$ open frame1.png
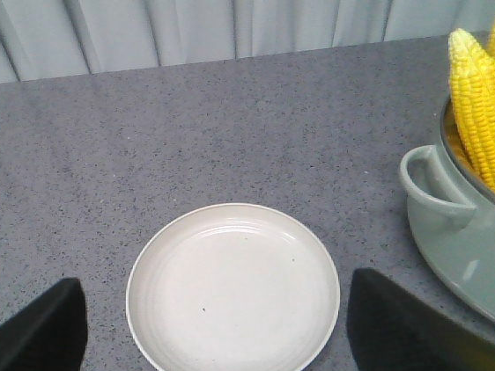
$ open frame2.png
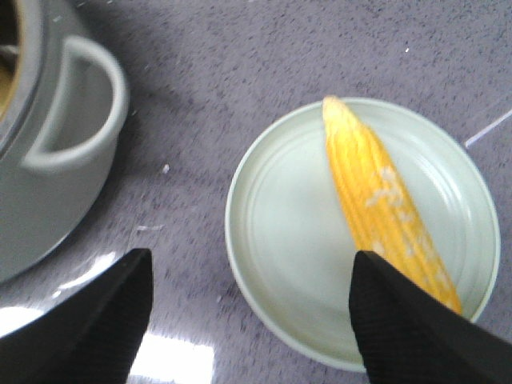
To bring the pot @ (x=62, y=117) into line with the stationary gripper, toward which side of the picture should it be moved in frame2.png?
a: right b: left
a
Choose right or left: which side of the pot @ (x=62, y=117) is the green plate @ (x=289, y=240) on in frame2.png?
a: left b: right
b
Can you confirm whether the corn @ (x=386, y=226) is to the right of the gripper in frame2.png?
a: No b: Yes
b
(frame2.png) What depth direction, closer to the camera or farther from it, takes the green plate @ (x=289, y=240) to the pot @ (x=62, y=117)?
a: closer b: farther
a
